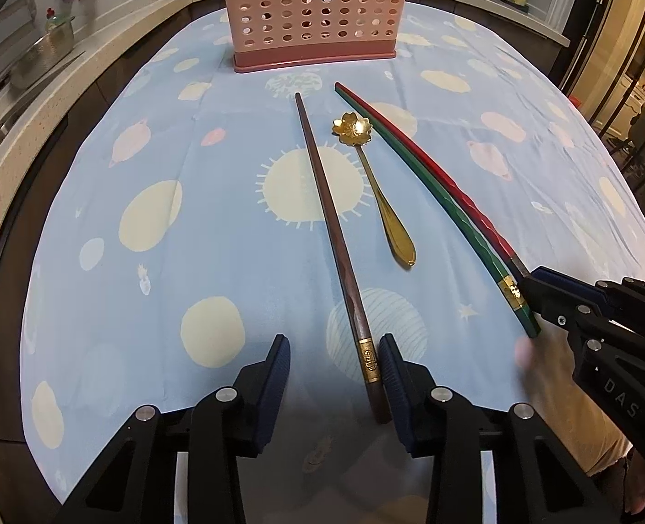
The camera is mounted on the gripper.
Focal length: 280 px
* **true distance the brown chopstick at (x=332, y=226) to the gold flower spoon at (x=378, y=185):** 4.2 centimetres
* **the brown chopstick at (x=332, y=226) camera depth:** 15.1 centimetres
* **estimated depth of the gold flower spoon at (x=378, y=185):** 16.5 centimetres
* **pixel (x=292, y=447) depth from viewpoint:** 10.3 centimetres
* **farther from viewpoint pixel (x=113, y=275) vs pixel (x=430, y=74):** Pixel (x=430, y=74)
